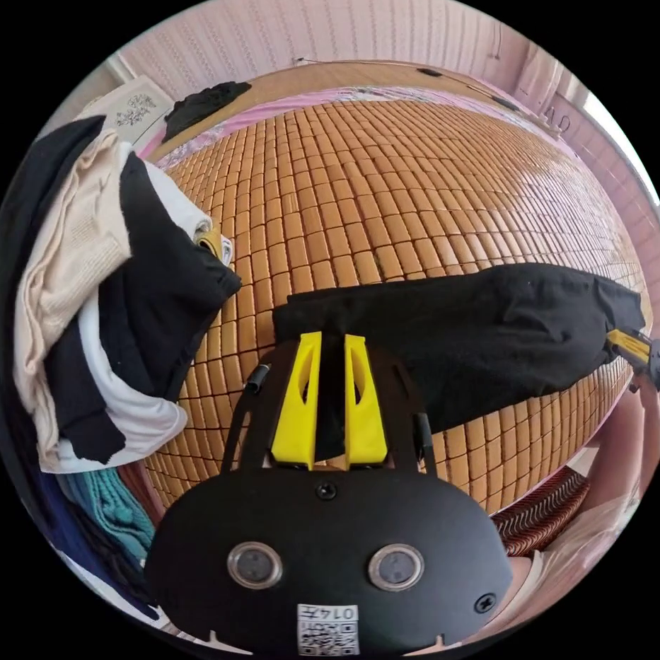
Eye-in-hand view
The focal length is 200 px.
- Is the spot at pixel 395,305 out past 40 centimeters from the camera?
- no
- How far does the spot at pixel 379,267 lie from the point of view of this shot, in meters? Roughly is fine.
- approximately 0.22 meters
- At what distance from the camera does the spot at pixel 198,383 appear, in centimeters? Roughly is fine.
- approximately 23 centimeters
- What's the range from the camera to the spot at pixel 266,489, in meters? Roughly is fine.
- approximately 0.04 meters
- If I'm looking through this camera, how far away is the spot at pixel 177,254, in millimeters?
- approximately 142 millimeters
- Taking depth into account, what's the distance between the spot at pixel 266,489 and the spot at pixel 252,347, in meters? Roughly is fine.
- approximately 0.19 meters
